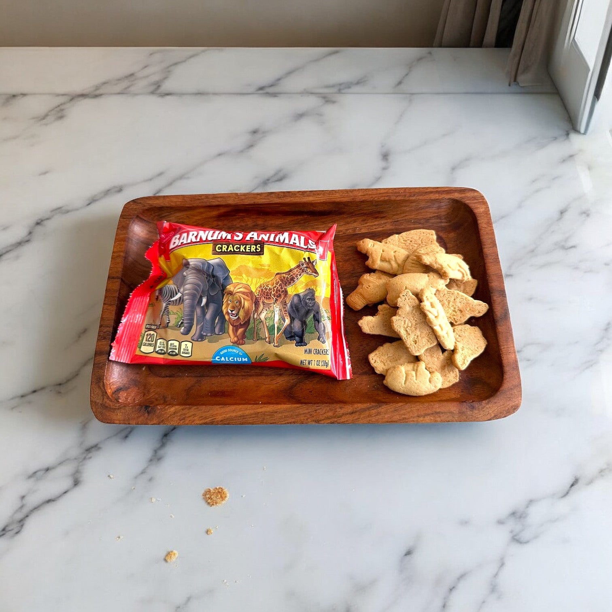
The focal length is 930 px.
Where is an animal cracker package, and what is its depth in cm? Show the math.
Pixel: (236, 302)
Endpoints: (128, 302), (341, 302)
Apparent size = 341 - 128 = 213 px
True size: about 14.2 cm
Depth = focal length * true size / apparent size = 930 * 14.2 / 213 = 62.0 cm
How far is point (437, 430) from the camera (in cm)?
60.3
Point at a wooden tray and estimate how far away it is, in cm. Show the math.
Pixel: (308, 387)
Endpoints: (100, 334), (504, 298)
Apparent size = sqrt((504 - 100)^2 + (334 - 298)^2) = 406 px
True size: about 26.7 cm
Depth = focal length * true size / apparent size = 930 * 26.7 / 406 = 61.2 cm
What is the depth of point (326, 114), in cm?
77.7
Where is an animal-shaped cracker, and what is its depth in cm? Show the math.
Pixel: (412, 325)
Endpoints: (402, 292), (422, 351)
Apparent size = sqrt((422 - 402)^2 + (351 - 292)^2) = 62 px
True size: about 4.1 cm
Depth = focal length * true size / apparent size = 930 * 4.1 / 62 = 61.5 cm
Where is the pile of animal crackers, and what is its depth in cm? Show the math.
Pixel: (418, 311)
Endpoints: (401, 234), (437, 389)
Apparent size = sqrt((437 - 401)^2 + (389 - 234)^2) = 159 px
True size: about 10.5 cm
Depth = focal length * true size / apparent size = 930 * 10.5 / 159 = 61.4 cm
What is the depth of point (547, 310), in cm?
65.5
